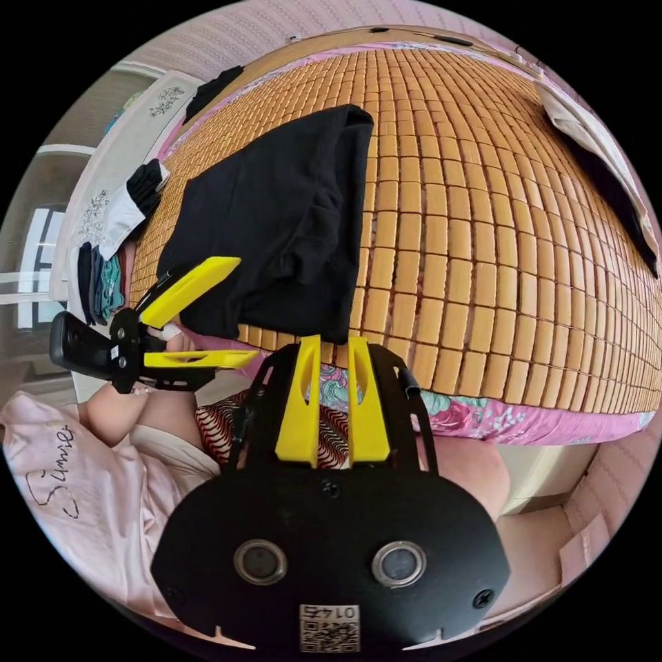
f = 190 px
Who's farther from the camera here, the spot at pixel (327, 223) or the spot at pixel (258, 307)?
the spot at pixel (258, 307)
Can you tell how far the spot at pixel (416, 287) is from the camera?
0.153 metres
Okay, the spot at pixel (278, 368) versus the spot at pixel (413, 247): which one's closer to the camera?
the spot at pixel (278, 368)
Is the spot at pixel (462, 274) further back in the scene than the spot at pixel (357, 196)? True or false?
false
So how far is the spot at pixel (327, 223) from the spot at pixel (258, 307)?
0.121 metres
